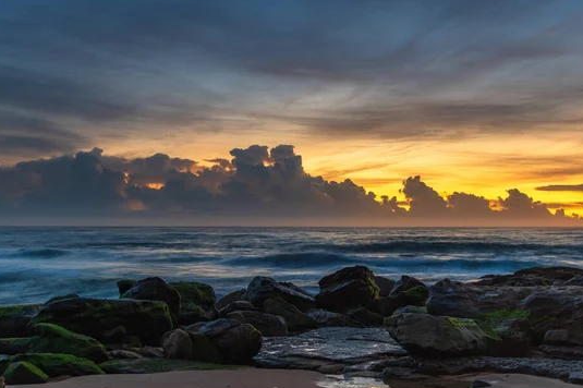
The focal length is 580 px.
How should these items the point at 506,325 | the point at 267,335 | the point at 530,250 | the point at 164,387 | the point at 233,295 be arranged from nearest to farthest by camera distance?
the point at 164,387 < the point at 506,325 < the point at 267,335 < the point at 233,295 < the point at 530,250

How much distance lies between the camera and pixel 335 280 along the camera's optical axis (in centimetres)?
1698

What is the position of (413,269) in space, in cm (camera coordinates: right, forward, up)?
(818, 3890, -509)

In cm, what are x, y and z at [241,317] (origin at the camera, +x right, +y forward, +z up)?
(-110, 1272, -272)

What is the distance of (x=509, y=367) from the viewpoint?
820 centimetres

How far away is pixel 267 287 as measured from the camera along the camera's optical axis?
15567 mm

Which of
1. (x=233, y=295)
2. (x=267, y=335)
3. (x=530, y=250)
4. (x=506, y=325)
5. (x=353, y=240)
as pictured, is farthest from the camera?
(x=353, y=240)

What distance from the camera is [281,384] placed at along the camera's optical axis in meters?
7.71

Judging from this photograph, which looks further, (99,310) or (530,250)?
(530,250)

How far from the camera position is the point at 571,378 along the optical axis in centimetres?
750

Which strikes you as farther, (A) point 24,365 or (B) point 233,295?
(B) point 233,295

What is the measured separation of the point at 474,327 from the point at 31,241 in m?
73.6

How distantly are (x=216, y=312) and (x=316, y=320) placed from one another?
2.87 metres

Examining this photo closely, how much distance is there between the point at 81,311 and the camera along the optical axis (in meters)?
11.5

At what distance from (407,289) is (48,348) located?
1056 cm

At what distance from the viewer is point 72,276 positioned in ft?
103

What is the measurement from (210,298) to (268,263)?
91.3ft

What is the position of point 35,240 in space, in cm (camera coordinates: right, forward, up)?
(-3368, 7610, -611)

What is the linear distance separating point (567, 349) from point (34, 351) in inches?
344

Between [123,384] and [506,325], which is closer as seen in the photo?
[123,384]

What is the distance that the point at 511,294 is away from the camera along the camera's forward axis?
38.6 ft

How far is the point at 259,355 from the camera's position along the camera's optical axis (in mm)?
9706

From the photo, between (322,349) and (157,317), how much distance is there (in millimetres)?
3604
